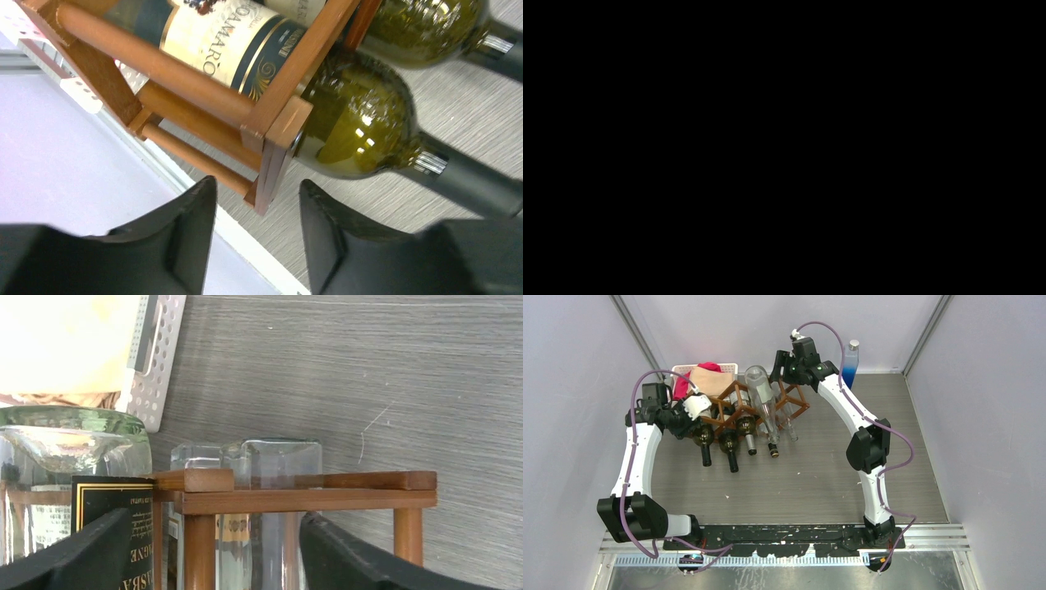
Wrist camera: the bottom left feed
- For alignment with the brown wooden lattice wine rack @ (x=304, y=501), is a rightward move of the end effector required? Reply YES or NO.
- YES.
